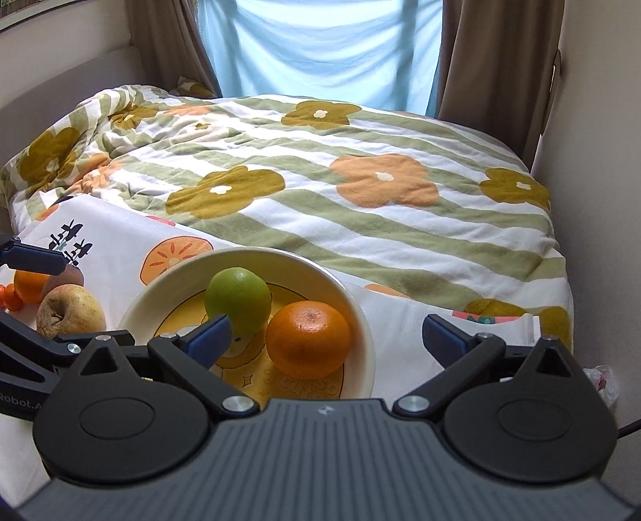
What's the spatial distance between pixel (539, 83) and pixel (567, 207) in centimeters?
Answer:
53.4
What's the distance from my viewpoint to pixel (238, 469) in centimeters?
Answer:
3.8
How far does the camera sit from pixel (567, 207) in centimeters?
Answer:
73.5
between pixel (331, 386) and pixel (155, 267) which is further from camera
Answer:
pixel (155, 267)
